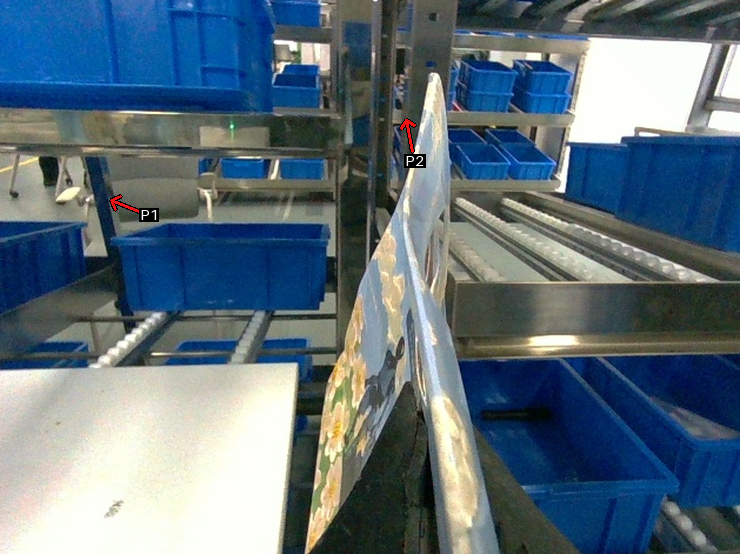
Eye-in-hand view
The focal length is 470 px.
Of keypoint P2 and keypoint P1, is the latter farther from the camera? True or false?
True
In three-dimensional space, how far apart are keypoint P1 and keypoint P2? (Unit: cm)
99.4
